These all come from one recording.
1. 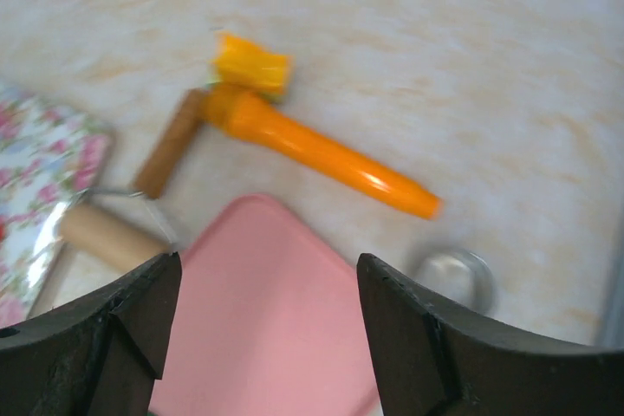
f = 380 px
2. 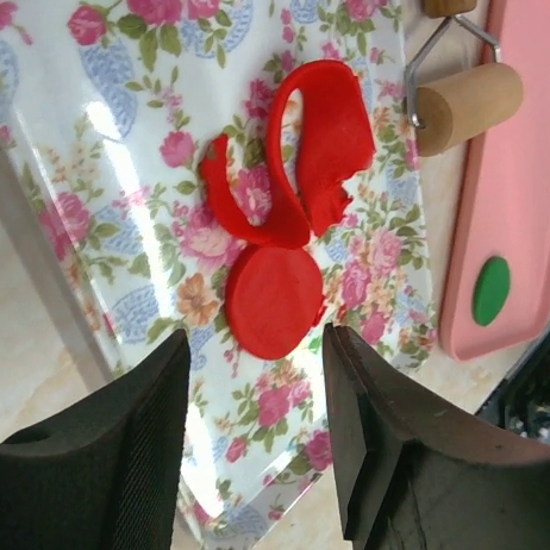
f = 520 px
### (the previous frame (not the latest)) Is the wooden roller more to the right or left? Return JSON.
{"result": "left"}

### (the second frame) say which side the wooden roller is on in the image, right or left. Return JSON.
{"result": "right"}

